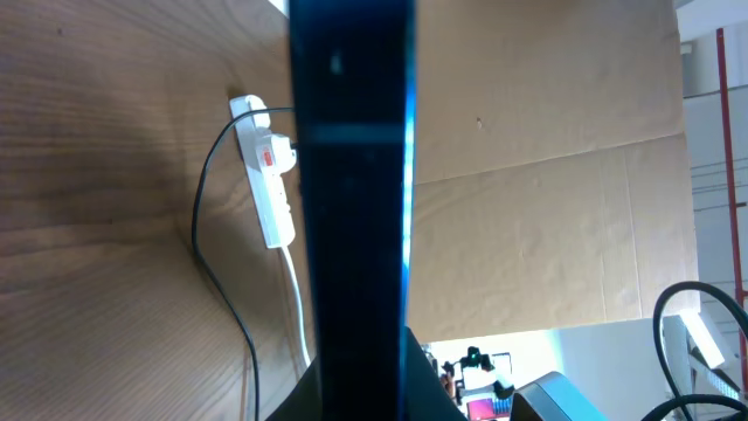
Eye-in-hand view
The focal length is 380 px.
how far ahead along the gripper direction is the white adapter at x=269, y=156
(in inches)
15.6 in
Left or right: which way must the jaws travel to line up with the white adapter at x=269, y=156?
Left
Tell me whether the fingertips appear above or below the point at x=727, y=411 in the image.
Above
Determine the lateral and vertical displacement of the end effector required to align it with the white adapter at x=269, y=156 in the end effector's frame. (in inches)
5.5 in left, 3.1 in down
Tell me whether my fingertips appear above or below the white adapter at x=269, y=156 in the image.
Below
